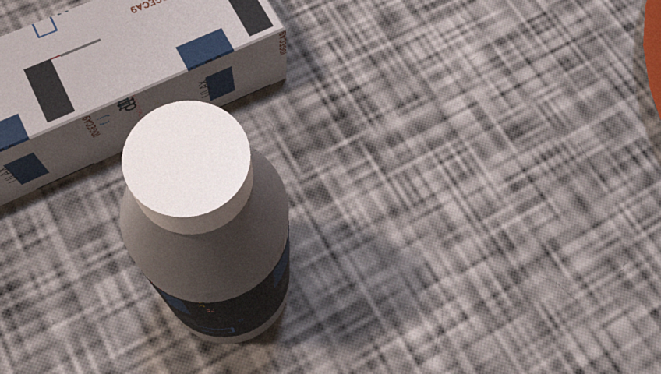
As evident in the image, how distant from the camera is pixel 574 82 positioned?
325mm

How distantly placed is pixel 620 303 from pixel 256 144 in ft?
0.538

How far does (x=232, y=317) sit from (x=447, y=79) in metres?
0.155

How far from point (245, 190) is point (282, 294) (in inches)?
3.68

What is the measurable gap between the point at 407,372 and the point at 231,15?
0.155 m

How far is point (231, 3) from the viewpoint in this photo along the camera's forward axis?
28.4 centimetres

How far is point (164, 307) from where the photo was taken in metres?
0.278

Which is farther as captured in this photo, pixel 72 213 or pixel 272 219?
pixel 72 213

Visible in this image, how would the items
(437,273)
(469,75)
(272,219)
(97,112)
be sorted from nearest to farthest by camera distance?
(272,219)
(97,112)
(437,273)
(469,75)

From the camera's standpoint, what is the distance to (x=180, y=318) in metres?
0.250

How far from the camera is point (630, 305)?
288 millimetres

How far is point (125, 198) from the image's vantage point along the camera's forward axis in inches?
7.79

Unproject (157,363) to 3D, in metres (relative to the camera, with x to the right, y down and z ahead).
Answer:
(-0.066, 0.067, 0.270)

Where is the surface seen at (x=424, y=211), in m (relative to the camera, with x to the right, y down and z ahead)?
(0.039, 0.010, 0.298)

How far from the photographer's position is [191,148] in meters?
0.168

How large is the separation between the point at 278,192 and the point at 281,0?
160 mm

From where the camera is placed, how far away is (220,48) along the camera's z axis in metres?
0.276

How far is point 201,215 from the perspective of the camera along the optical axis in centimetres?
16.3

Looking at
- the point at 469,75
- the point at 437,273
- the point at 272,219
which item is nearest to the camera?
the point at 272,219

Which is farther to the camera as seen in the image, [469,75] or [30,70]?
[469,75]

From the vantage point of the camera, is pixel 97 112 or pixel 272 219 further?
pixel 97 112

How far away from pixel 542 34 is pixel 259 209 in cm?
20.3

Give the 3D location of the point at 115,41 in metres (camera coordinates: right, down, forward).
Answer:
(-0.083, -0.056, 0.275)
